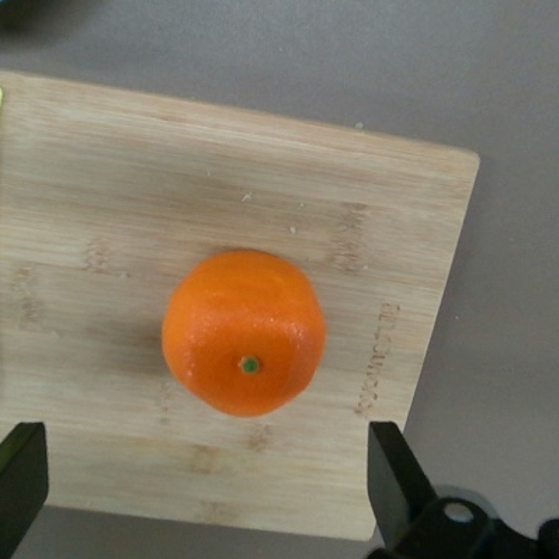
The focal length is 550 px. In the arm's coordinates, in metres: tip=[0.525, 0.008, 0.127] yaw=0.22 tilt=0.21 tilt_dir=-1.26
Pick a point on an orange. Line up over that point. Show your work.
Orange: pixel (243, 333)
Going straight down, the gripper lands at: (214, 332)
Error right in the picture ≈ 0.011 m
Error up in the picture ≈ 0.000 m
Picture right, in the arm's axes = (cos(yaw), sin(yaw)) = (cos(0.22), sin(0.22)) = (0.976, 0.218)
Picture up, in the arm's axes = (-sin(yaw), cos(yaw)) = (-0.218, 0.976)
Move = error right × picture right + error up × picture up = 0.011 × (0.976, 0.218) + 0.000 × (-0.218, 0.976) = (0.011, 0.002) m
Target = tip + move = (0.525, 0.008) + (0.011, 0.002) = (0.536, 0.010) m
Length of the move = √(0.011² + 0.002²) = 0.011 m
Lined up already (within 0.02 m)? 0.011 < 0.02, so yes
